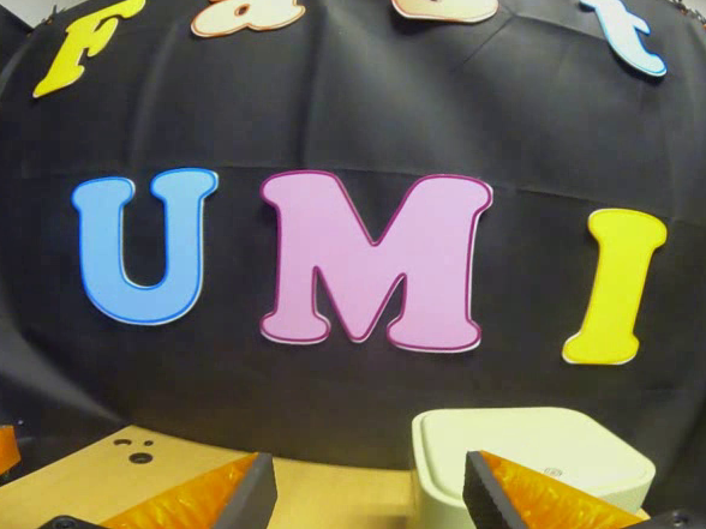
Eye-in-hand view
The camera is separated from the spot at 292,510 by 21 inches.
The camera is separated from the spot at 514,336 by 22 inches.
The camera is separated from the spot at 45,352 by 27 inches.
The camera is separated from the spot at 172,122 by 23 inches.
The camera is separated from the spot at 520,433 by 12 inches.
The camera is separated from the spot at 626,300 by 21 inches.
